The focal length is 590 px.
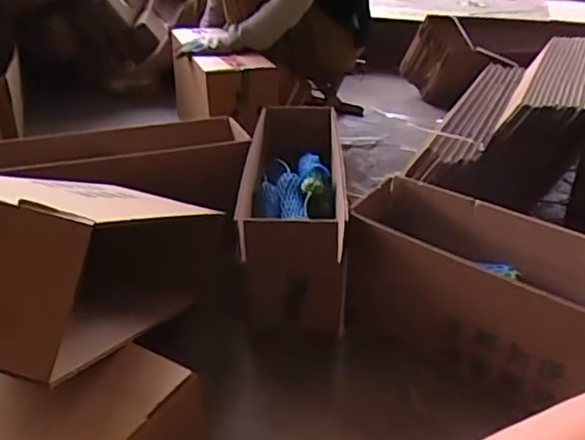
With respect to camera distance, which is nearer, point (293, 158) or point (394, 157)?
point (293, 158)

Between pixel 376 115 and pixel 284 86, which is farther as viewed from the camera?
pixel 376 115

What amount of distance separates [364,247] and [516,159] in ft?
1.350

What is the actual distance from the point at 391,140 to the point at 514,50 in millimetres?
412

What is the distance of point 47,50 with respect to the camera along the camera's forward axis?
1682 millimetres

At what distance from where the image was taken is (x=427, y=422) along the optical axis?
2.506 feet

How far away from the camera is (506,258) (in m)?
0.909

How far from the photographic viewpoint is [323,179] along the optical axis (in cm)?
112.1

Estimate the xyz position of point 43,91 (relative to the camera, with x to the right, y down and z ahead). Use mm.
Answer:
(-729, -377, 1715)

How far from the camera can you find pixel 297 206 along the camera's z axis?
106.3 cm

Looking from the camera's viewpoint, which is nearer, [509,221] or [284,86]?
[509,221]

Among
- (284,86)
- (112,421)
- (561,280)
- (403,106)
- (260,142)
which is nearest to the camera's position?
(112,421)

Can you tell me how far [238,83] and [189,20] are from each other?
1.784 feet

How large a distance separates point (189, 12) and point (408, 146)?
768 mm

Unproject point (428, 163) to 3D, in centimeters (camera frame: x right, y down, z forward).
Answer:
(23.6, -9.8, 101.2)

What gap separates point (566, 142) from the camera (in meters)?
1.062

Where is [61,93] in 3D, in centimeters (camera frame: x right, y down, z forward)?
(-68.4, -37.4, 172.8)

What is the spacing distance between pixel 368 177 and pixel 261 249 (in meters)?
0.604

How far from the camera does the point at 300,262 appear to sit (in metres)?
0.896

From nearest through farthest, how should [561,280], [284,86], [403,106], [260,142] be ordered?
[561,280] < [260,142] < [284,86] < [403,106]

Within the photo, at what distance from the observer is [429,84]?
1726 millimetres

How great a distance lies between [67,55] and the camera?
1710mm

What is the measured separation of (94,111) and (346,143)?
2.528 feet
